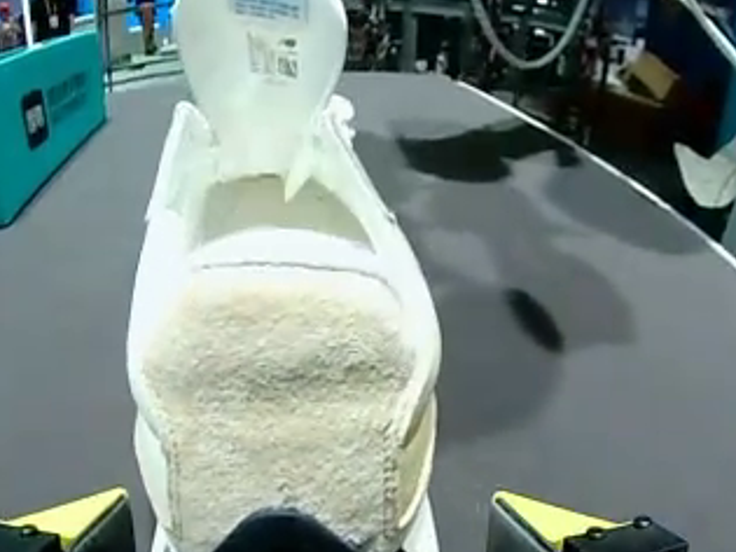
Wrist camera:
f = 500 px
Prompt: Check if the point at (688, 352) is closer to camera than the point at (192, 54). Reply YES or NO.
Response: NO.

Prompt: Please tell me the depth of the point at (622, 293) as seen from the camera. Report lengths in millimetres.
Response: 292 mm.

Prompt: please estimate depth for the point at (445, 471)
Report lengths in millimetres.
Response: 177 mm.

Prompt: I'm trying to tell which is farther from the camera, the point at (568, 340) or the point at (155, 127).
Response: The point at (155, 127).

Prompt: What is the depth value of the point at (477, 57) in millimetres?
Response: 2402 mm.

